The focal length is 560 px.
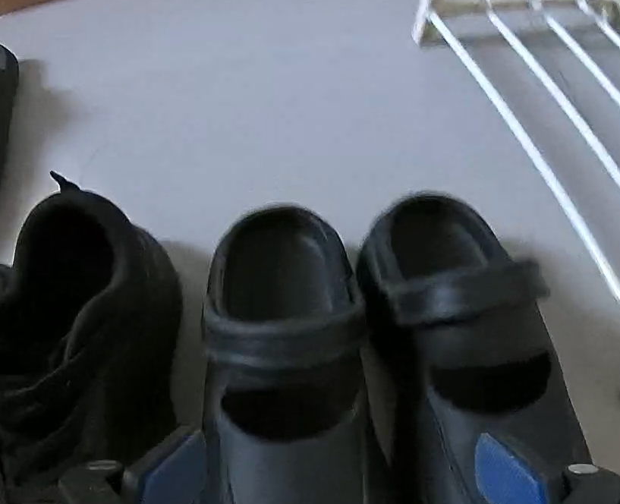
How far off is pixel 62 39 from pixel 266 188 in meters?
0.381

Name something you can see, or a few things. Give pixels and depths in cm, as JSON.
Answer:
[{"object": "black strap shoes", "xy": [291, 474], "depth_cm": 26.3}, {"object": "black strap clogs", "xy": [300, 392], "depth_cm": 28.0}, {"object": "grey floor", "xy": [262, 80], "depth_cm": 53.8}]

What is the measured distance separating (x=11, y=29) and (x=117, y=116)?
0.306 m

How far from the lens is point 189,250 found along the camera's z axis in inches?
17.01

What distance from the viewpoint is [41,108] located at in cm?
54.6

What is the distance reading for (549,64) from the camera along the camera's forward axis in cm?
54.3

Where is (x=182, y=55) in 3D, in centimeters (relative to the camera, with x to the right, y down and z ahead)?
(-13.8, -21.3, 57.2)

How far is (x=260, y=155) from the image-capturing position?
481 mm

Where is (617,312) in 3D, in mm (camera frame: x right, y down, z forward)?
(234, 42, 384)

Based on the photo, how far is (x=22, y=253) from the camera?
331 mm

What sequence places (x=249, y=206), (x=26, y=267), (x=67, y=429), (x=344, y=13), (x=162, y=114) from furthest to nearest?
(x=344, y=13), (x=162, y=114), (x=249, y=206), (x=26, y=267), (x=67, y=429)

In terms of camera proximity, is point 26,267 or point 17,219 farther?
point 17,219

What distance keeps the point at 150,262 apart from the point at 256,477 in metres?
0.157

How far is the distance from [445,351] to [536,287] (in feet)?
0.193

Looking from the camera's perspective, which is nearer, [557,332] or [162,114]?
[557,332]

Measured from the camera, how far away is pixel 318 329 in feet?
0.883

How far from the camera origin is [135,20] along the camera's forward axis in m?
0.622

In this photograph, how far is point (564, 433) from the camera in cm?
27.1
